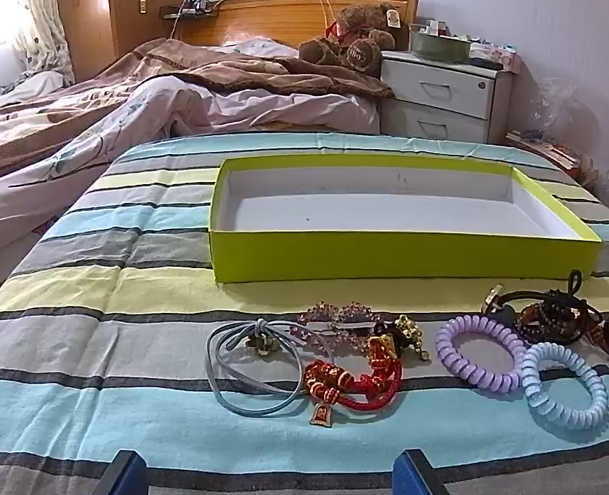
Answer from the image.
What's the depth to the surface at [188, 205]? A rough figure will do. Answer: Somewhere near 0.36 m.
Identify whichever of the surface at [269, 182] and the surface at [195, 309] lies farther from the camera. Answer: That would be the surface at [269, 182].
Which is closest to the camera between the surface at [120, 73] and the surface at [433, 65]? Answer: The surface at [433, 65], I think.
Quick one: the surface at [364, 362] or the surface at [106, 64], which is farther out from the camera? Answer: That would be the surface at [106, 64].
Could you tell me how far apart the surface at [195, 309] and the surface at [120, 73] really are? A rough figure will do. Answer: Roughly 2.21 m in a straight line.
